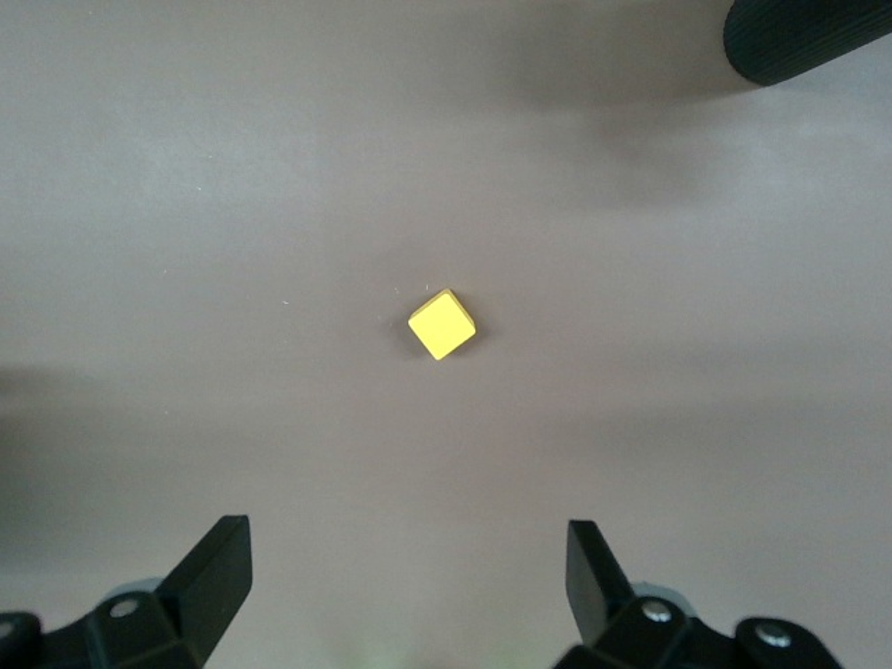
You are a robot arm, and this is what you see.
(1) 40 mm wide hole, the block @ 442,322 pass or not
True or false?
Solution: False.
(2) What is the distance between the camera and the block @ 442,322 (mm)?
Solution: 527
